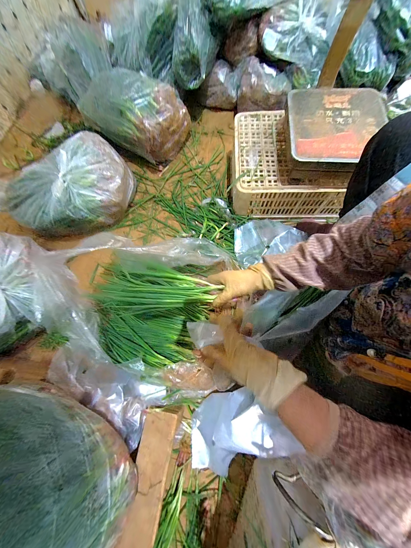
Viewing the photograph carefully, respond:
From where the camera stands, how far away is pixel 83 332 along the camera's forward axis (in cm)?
47.1

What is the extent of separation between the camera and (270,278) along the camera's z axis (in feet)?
1.132

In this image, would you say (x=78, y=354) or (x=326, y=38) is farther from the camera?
(x=326, y=38)

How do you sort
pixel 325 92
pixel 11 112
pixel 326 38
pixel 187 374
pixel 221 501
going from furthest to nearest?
pixel 11 112, pixel 326 38, pixel 325 92, pixel 221 501, pixel 187 374

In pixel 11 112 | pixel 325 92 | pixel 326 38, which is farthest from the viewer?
pixel 11 112

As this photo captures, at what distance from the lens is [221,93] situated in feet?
2.918

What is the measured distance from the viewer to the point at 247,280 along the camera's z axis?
353 millimetres

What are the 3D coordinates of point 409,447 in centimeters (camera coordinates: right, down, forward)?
(20.2, 17.2, 17.4)

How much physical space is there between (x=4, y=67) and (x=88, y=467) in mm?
1839

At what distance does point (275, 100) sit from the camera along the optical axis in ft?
2.617

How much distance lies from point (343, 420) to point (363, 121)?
2.644 feet

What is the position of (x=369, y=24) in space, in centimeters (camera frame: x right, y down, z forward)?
(59.2, -90.0, 63.6)

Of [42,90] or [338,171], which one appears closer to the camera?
[338,171]

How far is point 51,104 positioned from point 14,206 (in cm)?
89.7

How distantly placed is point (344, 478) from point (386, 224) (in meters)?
0.287

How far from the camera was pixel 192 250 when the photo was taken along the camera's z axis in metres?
0.609

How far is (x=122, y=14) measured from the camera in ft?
2.662

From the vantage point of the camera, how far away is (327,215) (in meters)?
0.727

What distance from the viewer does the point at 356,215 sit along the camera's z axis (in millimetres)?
433

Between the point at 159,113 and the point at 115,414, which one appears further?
the point at 159,113

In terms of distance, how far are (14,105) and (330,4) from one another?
1614 millimetres

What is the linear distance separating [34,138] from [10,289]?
2.978ft

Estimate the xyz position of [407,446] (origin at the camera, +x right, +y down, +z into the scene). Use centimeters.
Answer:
(20.1, 17.2, 17.5)
